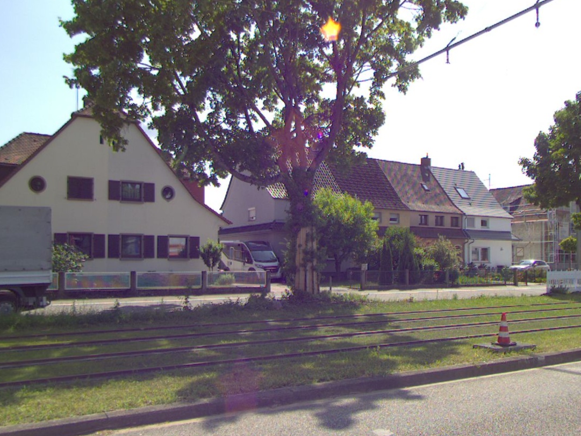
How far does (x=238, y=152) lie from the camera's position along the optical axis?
16.7m

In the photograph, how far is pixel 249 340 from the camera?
962 cm

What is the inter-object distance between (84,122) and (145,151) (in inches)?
132

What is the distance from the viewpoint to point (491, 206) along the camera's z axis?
50.6 m

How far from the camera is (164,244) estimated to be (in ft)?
95.9

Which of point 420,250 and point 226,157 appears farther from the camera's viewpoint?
point 420,250

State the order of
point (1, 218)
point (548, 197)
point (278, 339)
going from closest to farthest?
point (278, 339)
point (1, 218)
point (548, 197)

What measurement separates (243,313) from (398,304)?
539cm

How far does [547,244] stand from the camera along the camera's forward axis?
5374cm

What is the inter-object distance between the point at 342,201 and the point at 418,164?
18185mm

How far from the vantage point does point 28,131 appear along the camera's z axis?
97.9 ft

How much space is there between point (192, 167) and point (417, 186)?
1154 inches

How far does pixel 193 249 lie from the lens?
98.5 ft

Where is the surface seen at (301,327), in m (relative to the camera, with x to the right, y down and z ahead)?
(0.24, 2.29, 11.37)

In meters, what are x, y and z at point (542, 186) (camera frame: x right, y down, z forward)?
(12.59, -1.52, 26.64)

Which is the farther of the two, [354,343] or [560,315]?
[560,315]

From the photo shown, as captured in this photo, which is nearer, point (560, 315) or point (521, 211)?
point (560, 315)

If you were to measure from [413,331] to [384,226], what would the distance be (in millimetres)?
24409

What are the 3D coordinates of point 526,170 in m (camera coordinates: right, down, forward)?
(12.14, -2.35, 27.43)

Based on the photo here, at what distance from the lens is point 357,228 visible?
117ft

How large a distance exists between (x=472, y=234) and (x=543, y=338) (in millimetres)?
40488

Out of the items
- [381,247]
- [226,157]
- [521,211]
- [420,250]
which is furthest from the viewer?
[521,211]

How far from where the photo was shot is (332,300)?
16.2m
